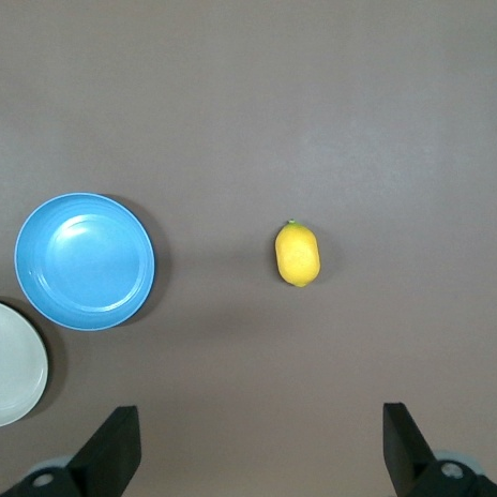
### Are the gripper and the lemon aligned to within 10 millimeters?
No

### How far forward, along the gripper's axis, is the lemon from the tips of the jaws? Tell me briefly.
To be level with the lemon, the gripper must still advance 390 millimeters.

